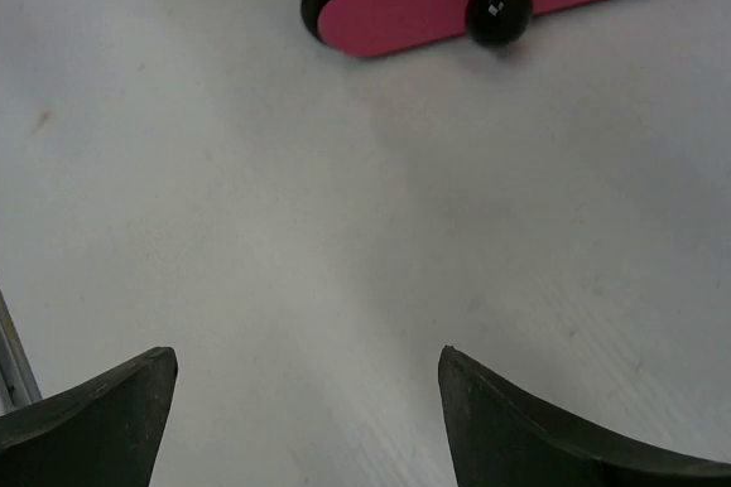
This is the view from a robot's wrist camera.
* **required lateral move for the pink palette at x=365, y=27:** Right.
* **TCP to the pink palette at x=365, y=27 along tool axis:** 20 cm.
